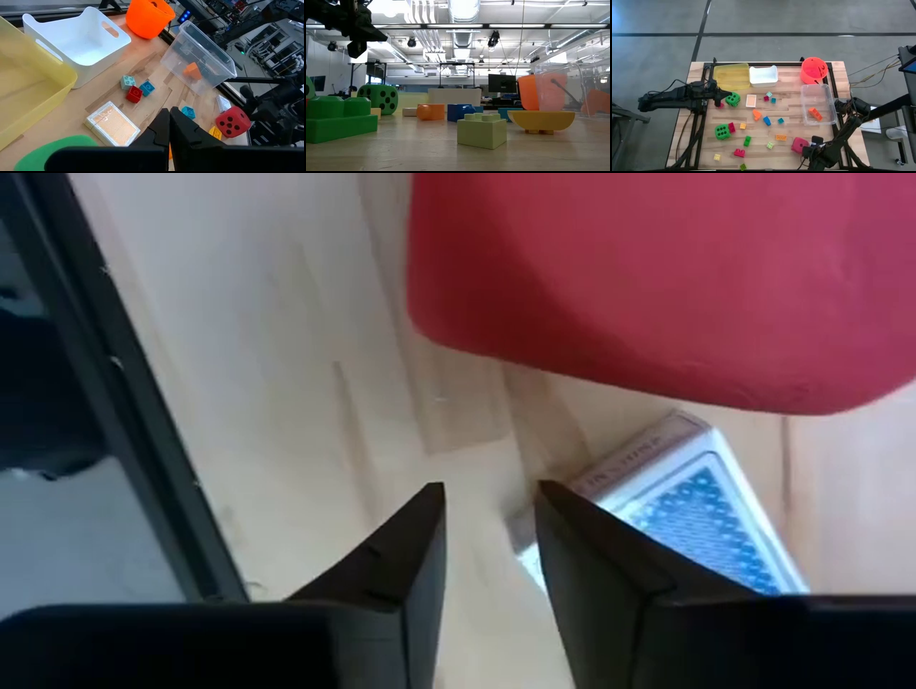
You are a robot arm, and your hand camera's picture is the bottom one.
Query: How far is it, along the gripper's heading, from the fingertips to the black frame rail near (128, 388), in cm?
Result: 3.5 centimeters
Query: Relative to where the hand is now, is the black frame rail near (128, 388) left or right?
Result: Left
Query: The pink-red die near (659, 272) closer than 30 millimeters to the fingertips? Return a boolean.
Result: False
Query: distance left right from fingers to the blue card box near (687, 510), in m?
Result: Right 0.054 meters
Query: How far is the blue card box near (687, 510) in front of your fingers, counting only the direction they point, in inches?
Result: 0.7 inches
